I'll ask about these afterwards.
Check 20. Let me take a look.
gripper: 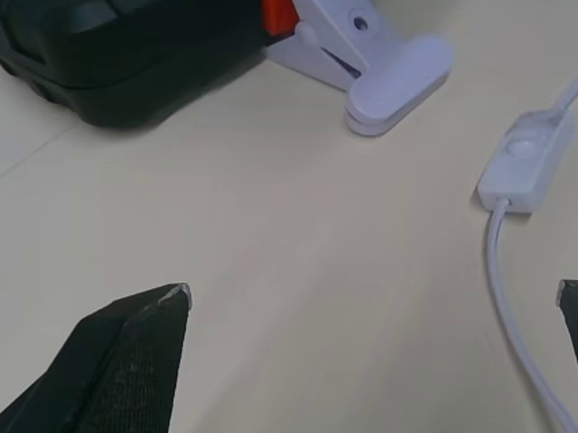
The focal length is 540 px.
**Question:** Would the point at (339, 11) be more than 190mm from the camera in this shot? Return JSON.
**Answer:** {"value": true}

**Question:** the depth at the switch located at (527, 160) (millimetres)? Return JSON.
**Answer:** {"value_mm": 215}

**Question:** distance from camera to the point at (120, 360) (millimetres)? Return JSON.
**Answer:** {"value_mm": 72}

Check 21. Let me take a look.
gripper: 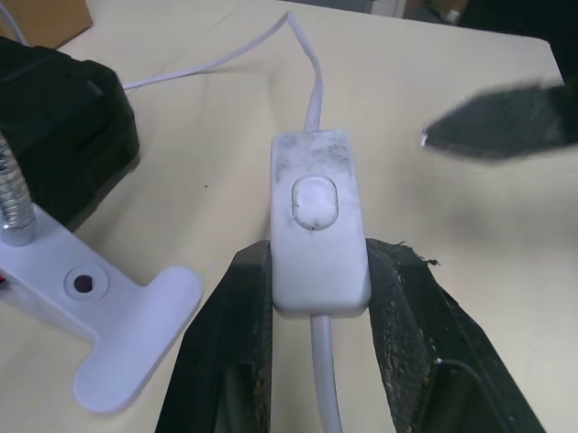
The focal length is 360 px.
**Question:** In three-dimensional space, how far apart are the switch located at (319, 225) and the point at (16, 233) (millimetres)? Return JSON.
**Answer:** {"value_mm": 127}

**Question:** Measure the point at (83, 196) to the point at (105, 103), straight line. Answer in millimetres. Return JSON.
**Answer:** {"value_mm": 57}

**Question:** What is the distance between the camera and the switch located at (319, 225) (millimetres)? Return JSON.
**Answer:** {"value_mm": 91}

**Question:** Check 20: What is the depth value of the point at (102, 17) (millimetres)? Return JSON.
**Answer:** {"value_mm": 251}

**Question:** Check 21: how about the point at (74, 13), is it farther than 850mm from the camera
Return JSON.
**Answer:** {"value": false}

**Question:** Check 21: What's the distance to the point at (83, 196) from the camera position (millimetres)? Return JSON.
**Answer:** {"value_mm": 217}

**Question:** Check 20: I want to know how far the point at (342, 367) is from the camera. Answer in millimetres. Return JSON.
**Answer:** {"value_mm": 189}

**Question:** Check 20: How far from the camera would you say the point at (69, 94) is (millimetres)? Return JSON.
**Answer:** {"value_mm": 274}

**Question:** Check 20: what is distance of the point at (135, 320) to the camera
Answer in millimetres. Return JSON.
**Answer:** {"value_mm": 78}

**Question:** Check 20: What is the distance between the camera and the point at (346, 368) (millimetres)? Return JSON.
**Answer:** {"value_mm": 189}

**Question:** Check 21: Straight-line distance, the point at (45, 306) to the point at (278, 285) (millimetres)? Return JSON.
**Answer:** {"value_mm": 129}

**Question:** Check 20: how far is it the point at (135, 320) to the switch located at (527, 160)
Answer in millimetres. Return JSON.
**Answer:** {"value_mm": 186}

